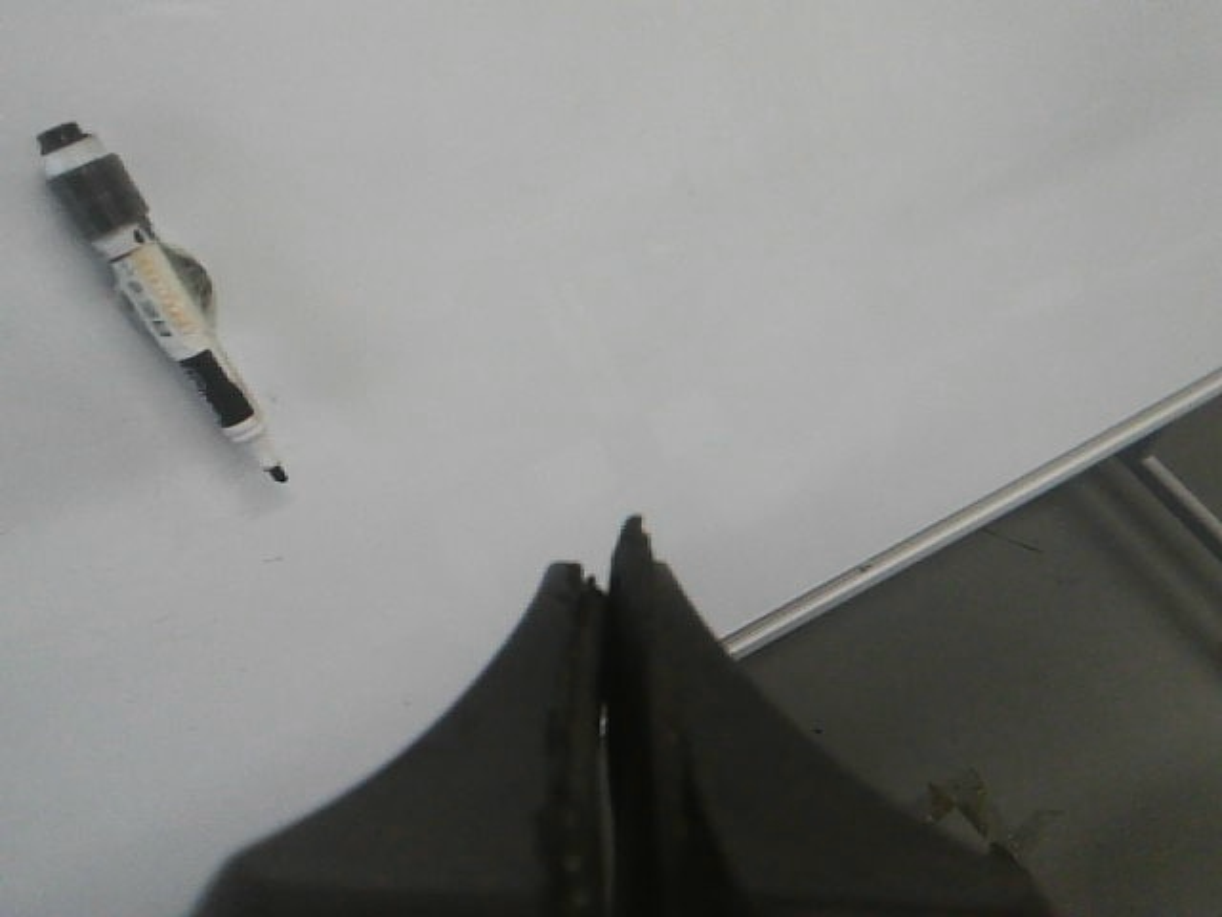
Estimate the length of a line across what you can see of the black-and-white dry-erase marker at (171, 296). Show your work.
Actual size ≈ 12.8 cm
Opposite edges: (58, 127), (278, 457)
Size in pixels = √((278 − 58)² + (457 − 127)²) = 397 px
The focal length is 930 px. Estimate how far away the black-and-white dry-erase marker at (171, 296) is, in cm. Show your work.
Distance from the camera = focal length × actual size ÷ size in pixels = 930 × 12.8 ÷ 397 = 30.0 cm
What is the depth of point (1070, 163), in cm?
45.8
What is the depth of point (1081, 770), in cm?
113.3
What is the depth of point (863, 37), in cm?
39.6
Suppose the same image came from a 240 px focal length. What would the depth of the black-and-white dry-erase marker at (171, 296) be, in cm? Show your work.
Distance from the camera = focal length × actual size ÷ size in pixels = 240 × 12.8 ÷ 397 = 7.7 cm
